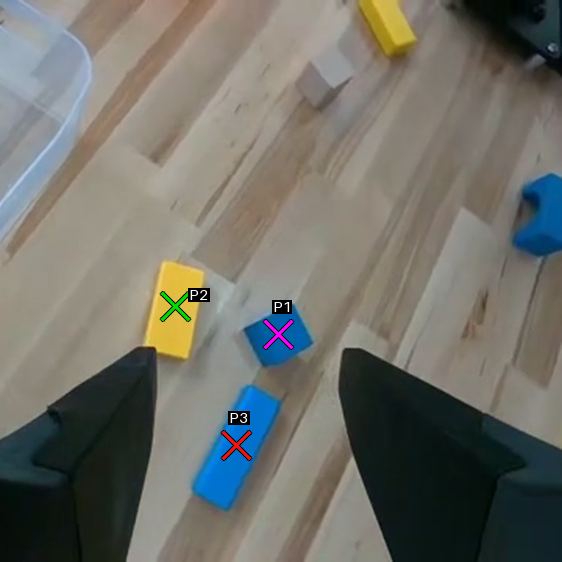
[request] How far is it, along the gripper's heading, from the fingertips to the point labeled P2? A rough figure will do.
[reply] 210 millimetres from the fingertips.
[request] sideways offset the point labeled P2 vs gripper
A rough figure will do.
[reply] That's 34 millimetres to the left.
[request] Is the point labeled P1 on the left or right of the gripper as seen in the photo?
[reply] Right, that's it.
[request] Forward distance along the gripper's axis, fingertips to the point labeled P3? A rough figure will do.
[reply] I'd say 169 millimetres.
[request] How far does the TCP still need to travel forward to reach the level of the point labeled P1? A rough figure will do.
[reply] 202 millimetres more.
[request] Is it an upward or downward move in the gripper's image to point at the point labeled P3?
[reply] Nudge it down.
